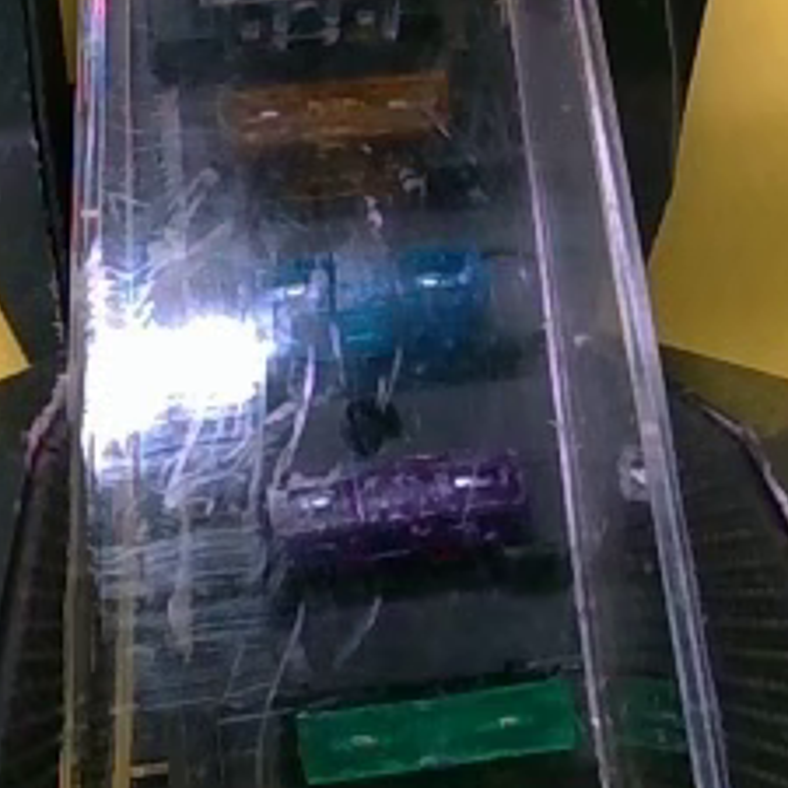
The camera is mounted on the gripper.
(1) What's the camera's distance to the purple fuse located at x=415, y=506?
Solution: 8.9 centimeters
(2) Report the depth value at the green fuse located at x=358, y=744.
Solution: 8.4 centimeters
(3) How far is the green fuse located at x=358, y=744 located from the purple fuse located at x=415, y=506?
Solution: 1.5 centimeters
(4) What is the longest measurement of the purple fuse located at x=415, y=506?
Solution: 1.7 centimeters
